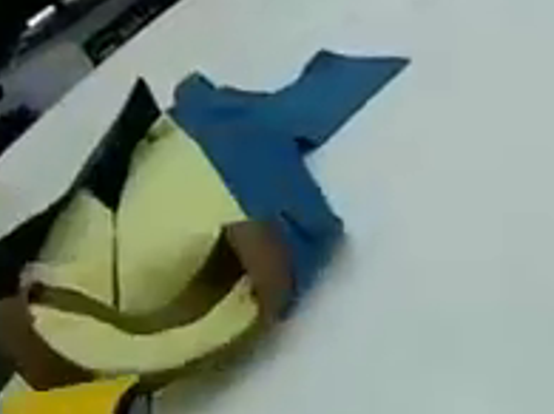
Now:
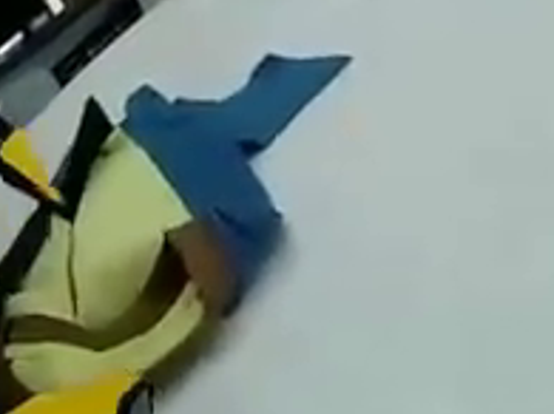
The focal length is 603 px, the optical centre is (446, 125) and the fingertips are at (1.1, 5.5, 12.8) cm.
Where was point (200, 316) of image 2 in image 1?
[253, 315]
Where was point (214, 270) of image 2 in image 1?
[271, 270]
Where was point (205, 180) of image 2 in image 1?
[259, 175]
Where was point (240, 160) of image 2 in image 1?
[295, 157]
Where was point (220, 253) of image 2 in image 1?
[279, 254]
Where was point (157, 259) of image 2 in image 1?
[210, 252]
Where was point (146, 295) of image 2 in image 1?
[195, 286]
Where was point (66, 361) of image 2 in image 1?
[104, 339]
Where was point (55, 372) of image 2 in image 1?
[96, 350]
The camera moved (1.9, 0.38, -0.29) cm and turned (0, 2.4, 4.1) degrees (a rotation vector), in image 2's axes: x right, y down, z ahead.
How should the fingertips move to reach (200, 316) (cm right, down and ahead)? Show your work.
Same point in image 1: (253, 315)
Lens distortion: too large to triangulate
Depth by eye ≈ 22.9 cm
Right of the camera ≈ -10.4 cm
Down from the camera ≈ 8.0 cm
From the fingertips = (right, down, depth) - fingertips = (-10.4, 8.0, 22.9) - (1.1, 5.5, 12.8) = (-11.5, 2.5, 10.1) cm
Between the fingers? no
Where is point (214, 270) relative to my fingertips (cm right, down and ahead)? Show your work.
Same point in image 1: (271, 270)
Lens distortion: too large to triangulate
Depth by eye ≈ 23.5 cm
Right of the camera ≈ -9.8 cm
Down from the camera ≈ 6.1 cm
From the fingertips = (right, down, depth) - fingertips = (-9.8, 6.1, 23.5) - (1.1, 5.5, 12.8) = (-10.9, 0.6, 10.7) cm
Between the fingers? no
